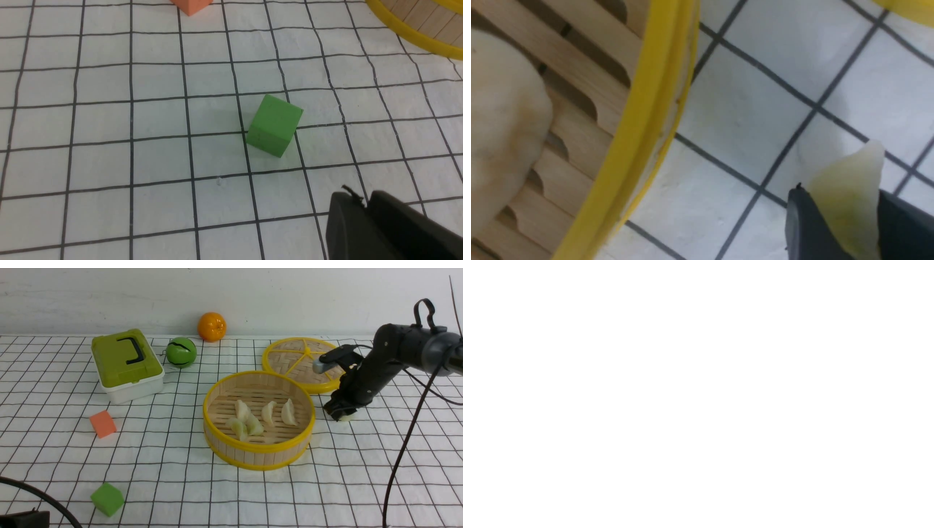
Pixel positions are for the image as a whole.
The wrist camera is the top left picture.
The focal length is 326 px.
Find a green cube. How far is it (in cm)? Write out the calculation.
Location: (275, 124)
Edges: (262, 150), (284, 101)
Apparent size = sqrt((284 - 262)**2 + (150 - 101)**2) = 54 px
True size ~ 4.7 cm
Distance = focal length * true size / apparent size = 326 * 4.7 / 54 = 28.4 cm
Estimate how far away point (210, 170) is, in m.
0.28
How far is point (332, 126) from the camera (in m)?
0.31
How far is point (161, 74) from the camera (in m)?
0.32
